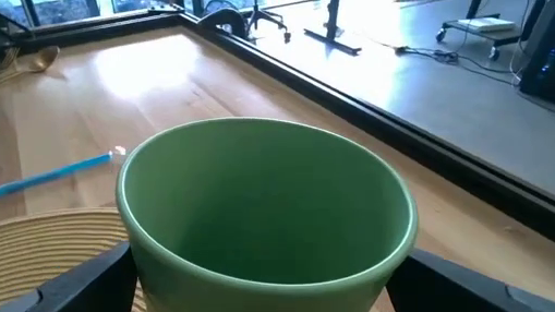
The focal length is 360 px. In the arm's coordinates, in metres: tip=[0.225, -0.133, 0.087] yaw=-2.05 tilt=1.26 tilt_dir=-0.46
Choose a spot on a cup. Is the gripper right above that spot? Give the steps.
Cup: at (265, 216)
Where the gripper would land: below the image
Error right in the image ≈ 0.002 m
Error up in the image ≈ 0.028 m
Image right, in the arm's axes = (cos(yaw), sin(yaw)) = (cos(-2.05), sin(-2.05)) = (-0.461, -0.887)
Image up, in the arm's axes = (-sin(yaw), cos(yaw)) = (0.887, -0.461)
Move = error right · image right + error up · image up = 0.002 · (-0.461, -0.887) + 0.028 · (0.887, -0.461) = (0.024, -0.015) m
Target = tip + move = (0.225, -0.133) + (0.024, -0.015) = (0.249, -0.148) m
Distance to move = √(0.024² + (-0.015)²) = 0.028 m
Lined up (within 0.02 m)? 0.028 ≥ 0.02, so no
